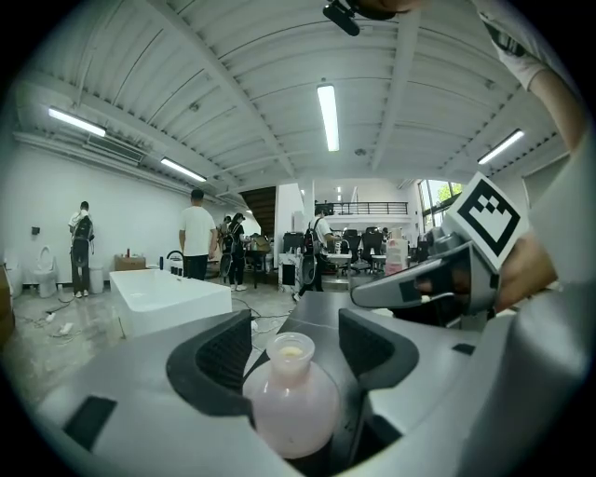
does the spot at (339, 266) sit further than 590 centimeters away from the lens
No
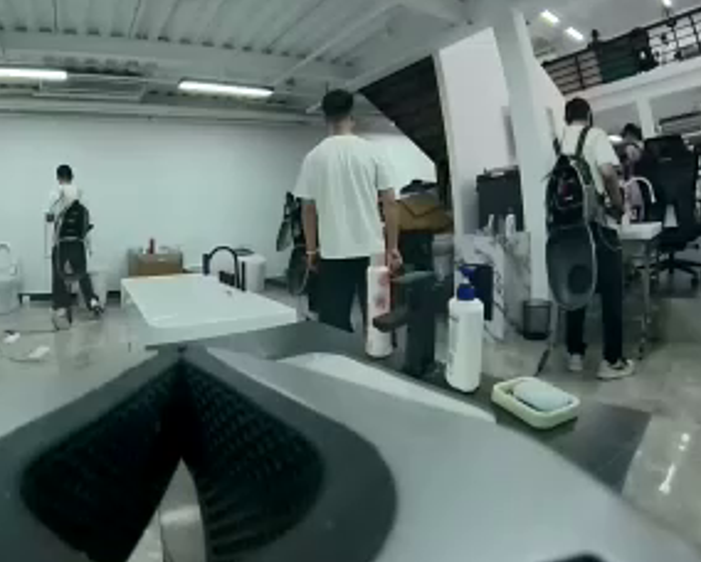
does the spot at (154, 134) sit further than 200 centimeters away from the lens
Yes
